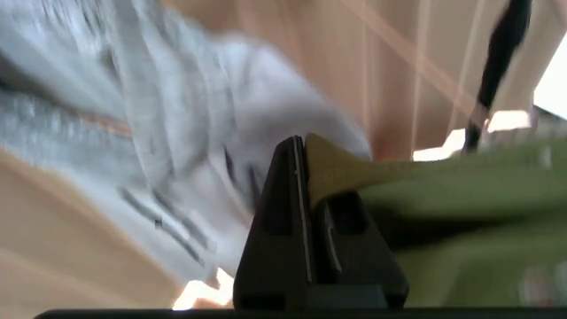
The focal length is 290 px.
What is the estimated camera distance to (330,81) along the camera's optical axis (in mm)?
574

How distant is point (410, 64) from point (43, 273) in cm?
88.4

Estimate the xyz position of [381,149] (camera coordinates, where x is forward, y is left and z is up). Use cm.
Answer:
(77.4, -27.0, 2.6)

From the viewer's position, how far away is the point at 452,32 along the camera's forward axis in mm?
594

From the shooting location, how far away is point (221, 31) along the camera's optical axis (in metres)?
0.438

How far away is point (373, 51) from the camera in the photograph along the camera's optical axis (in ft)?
1.844

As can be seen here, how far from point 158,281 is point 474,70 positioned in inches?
39.26

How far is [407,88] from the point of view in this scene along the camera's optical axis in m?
0.656

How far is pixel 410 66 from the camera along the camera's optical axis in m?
0.617

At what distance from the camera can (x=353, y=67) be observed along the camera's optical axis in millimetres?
571

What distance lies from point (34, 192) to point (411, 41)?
0.737 meters

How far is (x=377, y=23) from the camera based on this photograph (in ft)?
1.721

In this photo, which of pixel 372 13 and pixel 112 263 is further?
pixel 112 263

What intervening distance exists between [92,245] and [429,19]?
83.1 cm

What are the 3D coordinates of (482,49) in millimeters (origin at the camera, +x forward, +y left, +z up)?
(663, -468, 254)

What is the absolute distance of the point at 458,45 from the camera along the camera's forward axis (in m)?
0.625

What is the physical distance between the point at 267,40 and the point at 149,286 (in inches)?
28.61

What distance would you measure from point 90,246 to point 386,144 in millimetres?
744

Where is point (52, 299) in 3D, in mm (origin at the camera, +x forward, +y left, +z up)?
(648, 519, -322)
